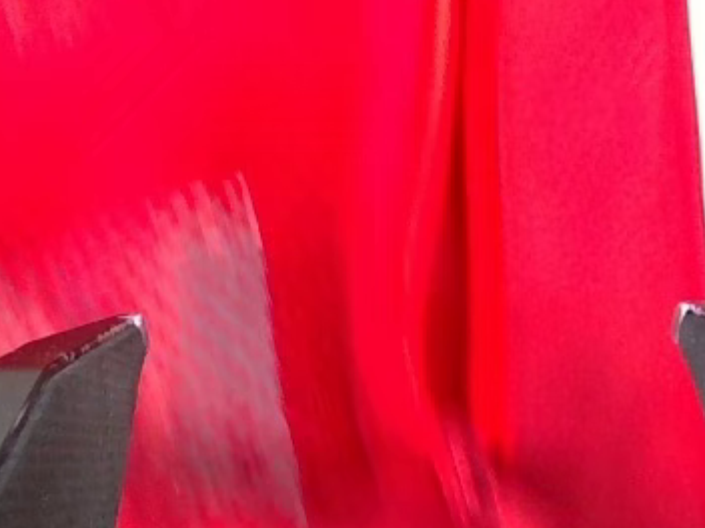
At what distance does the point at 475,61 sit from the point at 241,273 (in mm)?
50

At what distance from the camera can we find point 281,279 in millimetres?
120

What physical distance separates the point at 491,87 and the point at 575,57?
15 millimetres

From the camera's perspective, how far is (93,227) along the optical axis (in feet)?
0.409

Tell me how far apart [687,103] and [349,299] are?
0.066 meters

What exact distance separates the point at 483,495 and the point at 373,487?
0.59 inches

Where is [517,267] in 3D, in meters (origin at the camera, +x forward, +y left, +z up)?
(0.118, -0.025, 0.000)

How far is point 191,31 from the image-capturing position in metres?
0.129

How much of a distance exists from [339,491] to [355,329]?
0.076ft

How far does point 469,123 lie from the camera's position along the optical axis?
0.405 feet

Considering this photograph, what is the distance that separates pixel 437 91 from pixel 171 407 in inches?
2.49

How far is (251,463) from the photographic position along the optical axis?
4.43 inches

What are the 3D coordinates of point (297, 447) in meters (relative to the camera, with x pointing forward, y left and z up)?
(0.112, 0.008, -0.026)

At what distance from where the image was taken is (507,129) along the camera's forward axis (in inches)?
4.86

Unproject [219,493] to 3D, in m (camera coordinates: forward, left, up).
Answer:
(0.111, 0.019, -0.033)

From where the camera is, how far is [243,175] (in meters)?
0.124

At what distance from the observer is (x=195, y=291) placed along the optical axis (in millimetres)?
121

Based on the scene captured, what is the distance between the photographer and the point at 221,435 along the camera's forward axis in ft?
0.375
